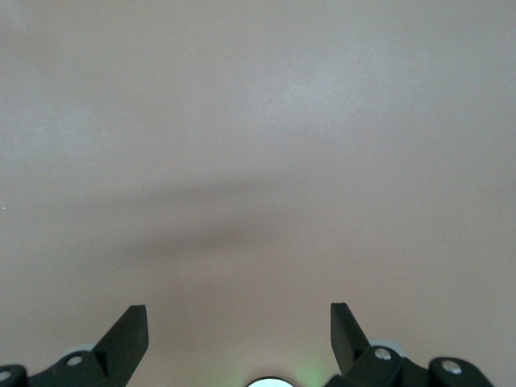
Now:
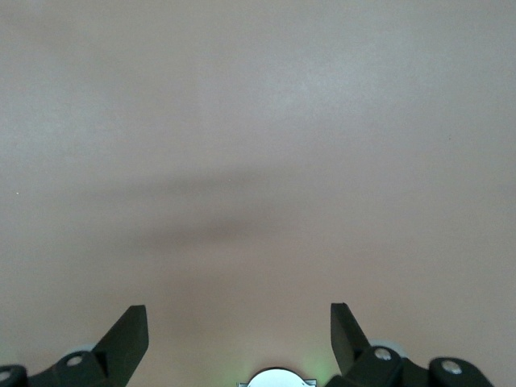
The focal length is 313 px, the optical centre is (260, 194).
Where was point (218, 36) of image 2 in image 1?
[201, 49]
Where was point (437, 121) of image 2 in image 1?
[418, 127]
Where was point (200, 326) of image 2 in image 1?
[191, 337]
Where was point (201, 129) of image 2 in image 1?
[187, 140]
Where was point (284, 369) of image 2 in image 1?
[277, 379]
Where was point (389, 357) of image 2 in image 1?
on the gripper
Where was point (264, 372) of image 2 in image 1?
[257, 381]
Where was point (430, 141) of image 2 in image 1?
[412, 147]
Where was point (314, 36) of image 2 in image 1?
[296, 48]
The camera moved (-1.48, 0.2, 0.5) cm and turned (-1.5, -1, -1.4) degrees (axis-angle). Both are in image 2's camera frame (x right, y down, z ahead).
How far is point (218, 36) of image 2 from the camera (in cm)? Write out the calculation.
Match in image 1: (201, 49)
Lens distortion: small
With the camera's turn undone = (201, 49) rotated by (1.5, 1, 1.4) degrees = (210, 38)
Parallax in x = 210 - 218 = -8 px, too small to triangulate
Depth ~ 56.9 cm
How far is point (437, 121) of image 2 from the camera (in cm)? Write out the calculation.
Match in image 1: (418, 127)
Lens distortion: small
With the camera's turn undone = (418, 127) rotated by (1.5, 1, 1.4) degrees = (428, 122)
Parallax in x = 428 - 437 = -9 px, too small to triangulate
Depth ~ 58.5 cm
